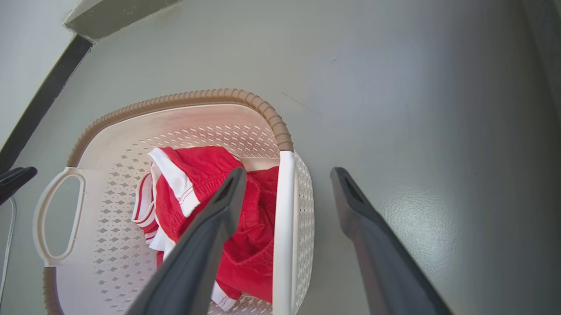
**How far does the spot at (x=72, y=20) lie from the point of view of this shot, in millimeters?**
Roughly 544 millimeters

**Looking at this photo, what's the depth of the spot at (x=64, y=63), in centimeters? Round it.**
Roughly 60 centimeters

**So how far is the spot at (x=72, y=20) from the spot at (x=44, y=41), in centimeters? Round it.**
Roughly 10 centimeters

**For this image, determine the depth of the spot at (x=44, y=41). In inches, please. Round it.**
Roughly 22 inches

